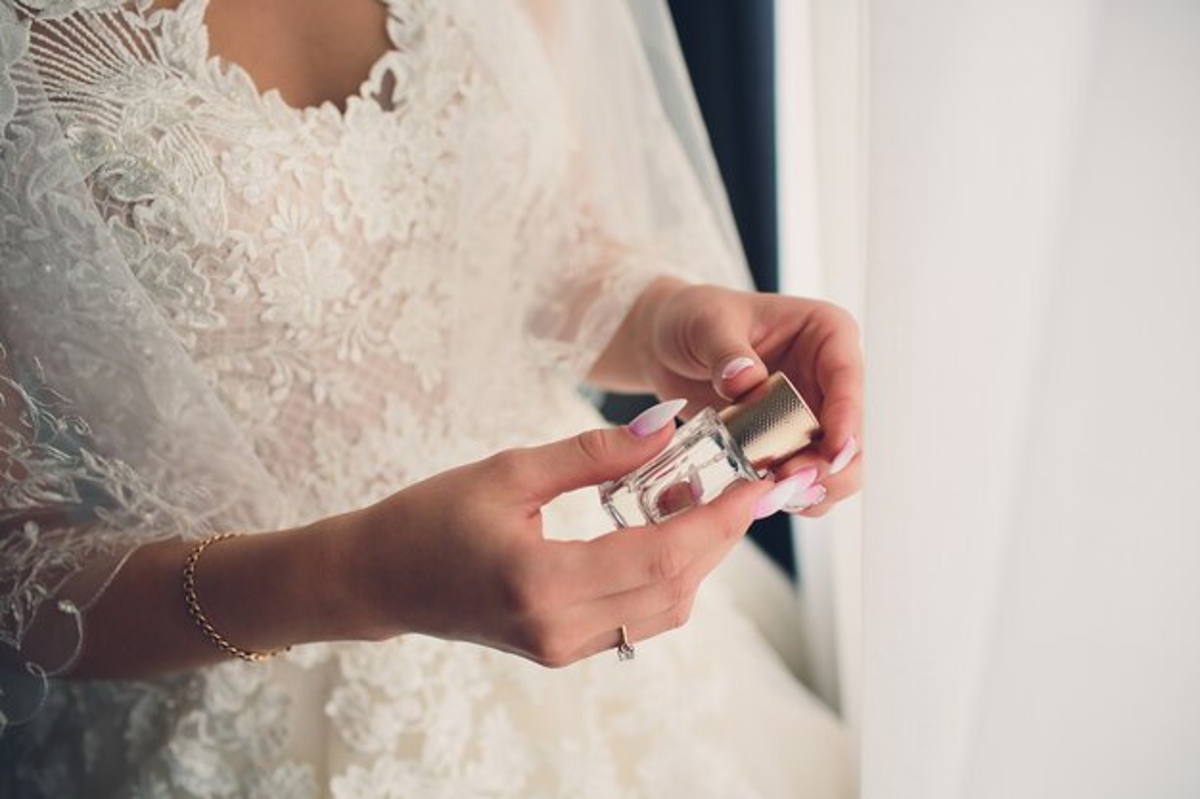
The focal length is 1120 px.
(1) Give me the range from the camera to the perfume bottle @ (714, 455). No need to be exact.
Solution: 0.40 metres
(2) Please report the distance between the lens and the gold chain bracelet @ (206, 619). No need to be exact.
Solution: 0.44 metres
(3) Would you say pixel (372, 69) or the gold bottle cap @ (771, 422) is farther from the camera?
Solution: pixel (372, 69)
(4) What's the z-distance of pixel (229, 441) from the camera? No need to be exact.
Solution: 0.46 metres
